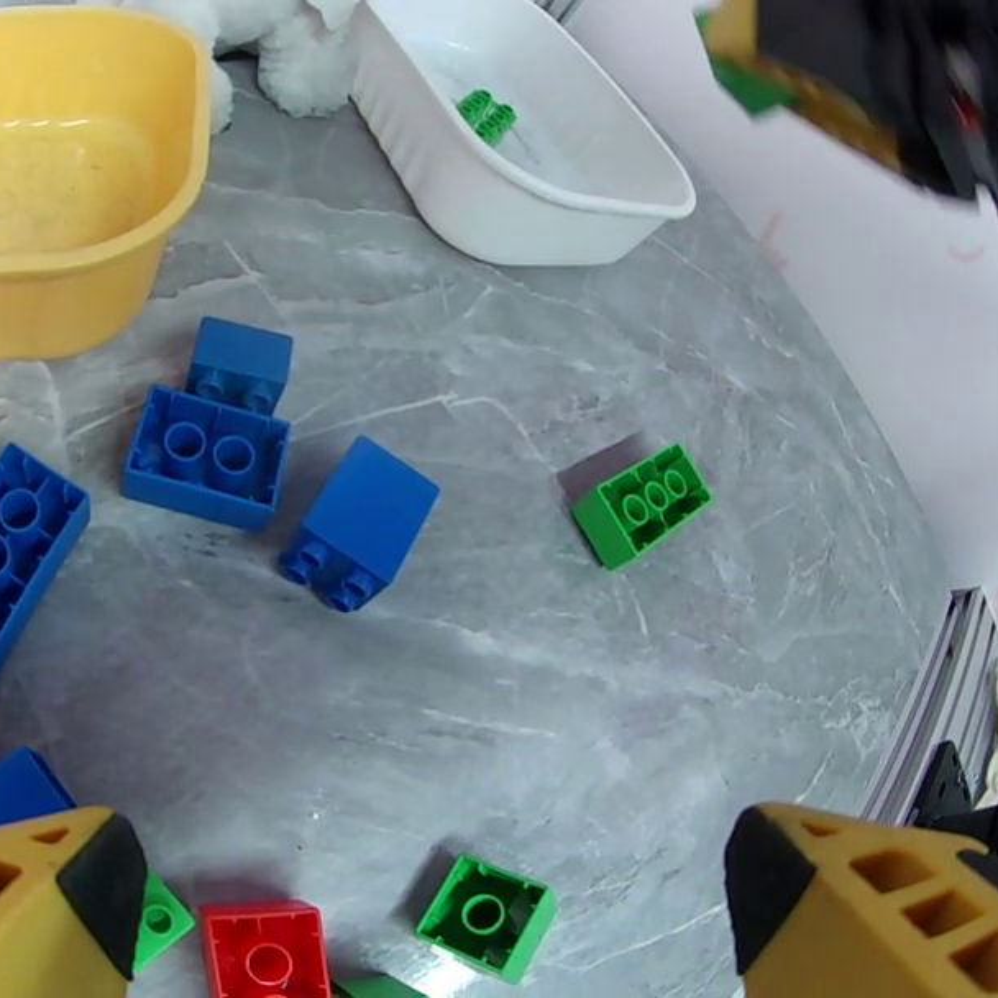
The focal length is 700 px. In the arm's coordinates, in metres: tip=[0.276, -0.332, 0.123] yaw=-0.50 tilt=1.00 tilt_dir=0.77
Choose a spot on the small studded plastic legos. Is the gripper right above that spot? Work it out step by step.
Small studded plastic legos: at (206, 450)
Where the gripper would land: (277, 834)
Offset right in the picture ≈ -0.036 m
Offset up in the picture ≈ 0.114 m
Picture right, in the arm's axes = (cos(yaw), sin(yaw)) = (cos(-0.50), sin(-0.50)) = (0.878, -0.479)
Picture up, in the arm's axes = (-sin(yaw), cos(yaw)) = (0.479, 0.878)
Move = offset right × picture right + offset up × picture up = -0.036 × (0.878, -0.479) + 0.114 × (0.479, 0.878) = (0.023, 0.117) m
Goal = tip + move = (0.276, -0.332) + (0.023, 0.117) = (0.299, -0.215) m
Length of the move = √(0.023² + 0.117²) = 0.119 m
Lined up (within 0.02 m)? 0.119 ≥ 0.02, so no
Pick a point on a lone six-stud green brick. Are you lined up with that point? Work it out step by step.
Lone six-stud green brick: at (642, 504)
Where the gripper would land: (277, 834)
Offset right in the picture ≈ 0.134 m
Offset up in the picture ≈ 0.129 m
Picture right, in the arm's axes = (cos(yaw), sin(yaw)) = (cos(-0.50), sin(-0.50)) = (0.878, -0.479)
Picture up, in the arm's axes = (-sin(yaw), cos(yaw)) = (0.479, 0.878)
Move = offset right × picture right + offset up × picture up = 0.134 × (0.878, -0.479) + 0.129 × (0.479, 0.878) = (0.179, 0.049) m
Goal = tip + move = (0.276, -0.332) + (0.179, 0.049) = (0.455, -0.283) m
Length of the move = √(0.179² + 0.049²) = 0.186 m
Lined up (within 0.02 m)? 0.186 ≥ 0.02, so no
